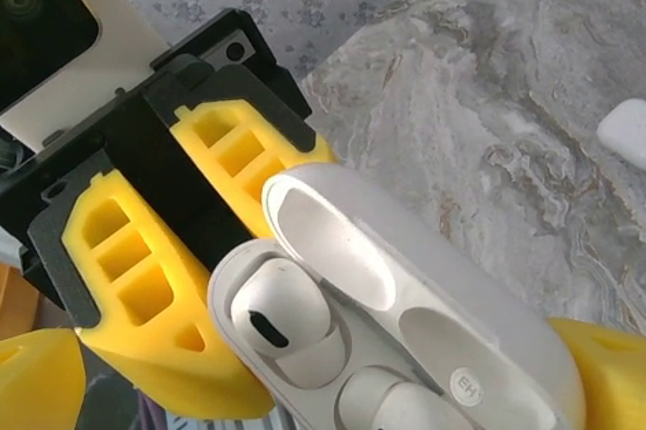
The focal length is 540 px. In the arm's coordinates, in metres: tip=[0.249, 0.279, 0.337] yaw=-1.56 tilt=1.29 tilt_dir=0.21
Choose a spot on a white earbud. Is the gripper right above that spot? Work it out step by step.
White earbud: pixel (282, 316)
Spot straight below the gripper: (303, 349)
Error right in the picture ≈ 0.004 m
Error up in the picture ≈ 0.001 m
Picture right, in the arm's axes = (cos(yaw), sin(yaw)) = (cos(-1.56), sin(-1.56)) = (0.011, -1.000)
Picture up, in the arm's axes = (-sin(yaw), cos(yaw)) = (1.000, 0.011)
Move = error right × picture right + error up × picture up = 0.004 × (0.011, -1.000) + 0.001 × (1.000, 0.011) = (0.001, -0.004) m
New position = tip + move = (0.249, 0.279) + (0.001, -0.004) = (0.250, 0.275) m
Distance to move = √(0.001² + (-0.004)²) = 0.004 m
Lined up (within 0.02 m)? 0.004 < 0.02, so yes
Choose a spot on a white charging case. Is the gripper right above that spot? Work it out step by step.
White charging case: pixel (395, 279)
Spot straight below the gripper: (303, 349)
Error right in the picture ≈ 0.024 m
Error up in the picture ≈ 0.001 m
Picture right, in the arm's axes = (cos(yaw), sin(yaw)) = (cos(-1.56), sin(-1.56)) = (0.011, -1.000)
Picture up, in the arm's axes = (-sin(yaw), cos(yaw)) = (1.000, 0.011)
Move = error right × picture right + error up × picture up = 0.024 × (0.011, -1.000) + 0.001 × (1.000, 0.011) = (0.001, -0.024) m
New position = tip + move = (0.249, 0.279) + (0.001, -0.024) = (0.250, 0.255) m
Distance to move = √(0.001² + (-0.024)²) = 0.024 m
Lined up (within 0.02 m)? 0.024 ≥ 0.02, so no
